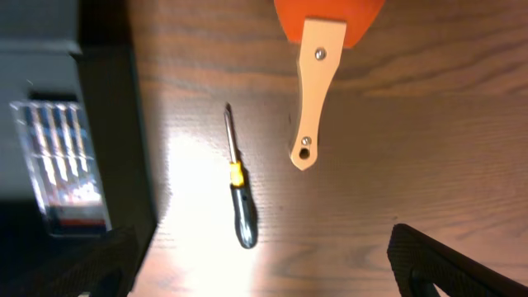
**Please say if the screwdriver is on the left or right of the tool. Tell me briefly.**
Should be left.

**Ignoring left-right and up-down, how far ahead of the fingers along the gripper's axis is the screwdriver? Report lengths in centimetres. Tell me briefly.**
14 centimetres ahead.

